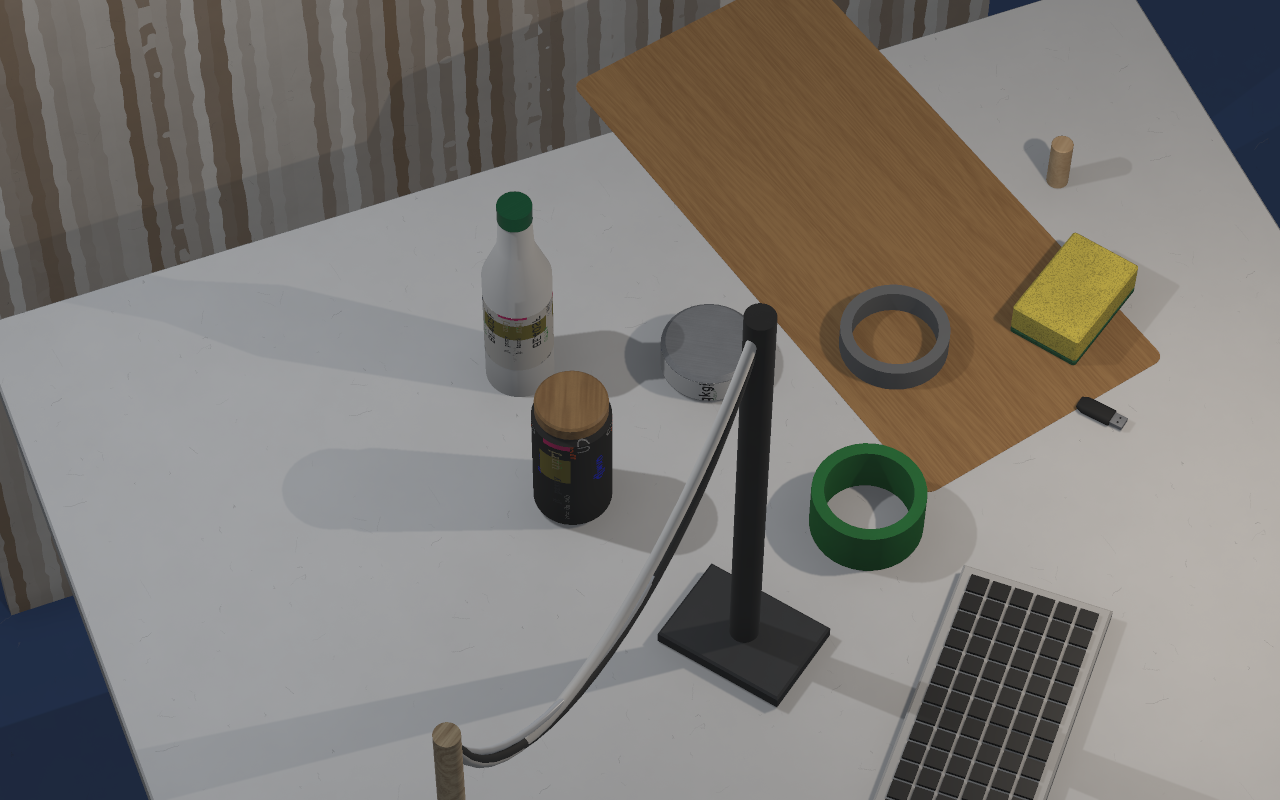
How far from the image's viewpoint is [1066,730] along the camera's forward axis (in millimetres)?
3066

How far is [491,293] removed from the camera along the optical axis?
3.162 meters

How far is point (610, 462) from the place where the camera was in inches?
124.15

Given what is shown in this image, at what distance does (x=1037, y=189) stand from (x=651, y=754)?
2.240 ft

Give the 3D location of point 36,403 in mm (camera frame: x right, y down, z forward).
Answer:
(-523, 3, 3265)

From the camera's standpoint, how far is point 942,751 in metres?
3.054

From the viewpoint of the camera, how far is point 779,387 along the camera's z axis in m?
3.278

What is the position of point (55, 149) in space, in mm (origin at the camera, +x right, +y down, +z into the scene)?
(-554, -237, 3570)

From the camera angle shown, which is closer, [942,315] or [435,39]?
[942,315]

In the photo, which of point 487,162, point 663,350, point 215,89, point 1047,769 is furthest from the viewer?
point 487,162

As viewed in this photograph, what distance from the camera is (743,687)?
3.099 meters

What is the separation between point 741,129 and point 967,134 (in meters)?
0.206

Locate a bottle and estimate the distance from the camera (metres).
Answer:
[517, 303], 3.160 metres

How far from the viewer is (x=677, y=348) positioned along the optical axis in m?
3.259

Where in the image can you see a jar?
(572,448)

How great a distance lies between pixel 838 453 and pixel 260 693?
20.64 inches

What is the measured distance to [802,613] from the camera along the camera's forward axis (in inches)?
123.20

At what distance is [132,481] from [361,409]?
0.678ft
